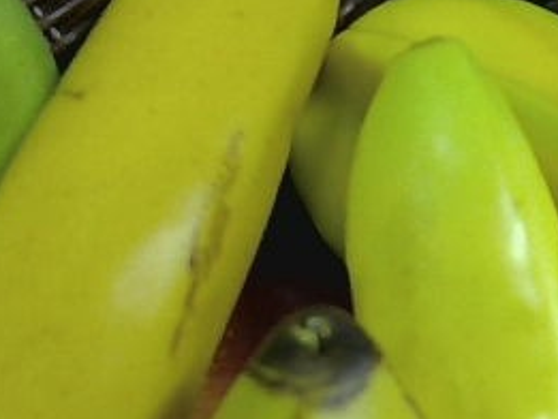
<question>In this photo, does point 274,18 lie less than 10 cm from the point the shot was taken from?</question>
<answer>no</answer>
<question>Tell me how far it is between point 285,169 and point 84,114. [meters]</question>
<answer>0.038 m</answer>
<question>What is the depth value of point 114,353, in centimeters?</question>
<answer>14.5 cm</answer>
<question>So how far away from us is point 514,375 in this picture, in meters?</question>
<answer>0.121 m</answer>
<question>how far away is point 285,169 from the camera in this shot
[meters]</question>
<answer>0.181 m</answer>
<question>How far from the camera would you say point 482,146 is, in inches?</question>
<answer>5.3 in</answer>
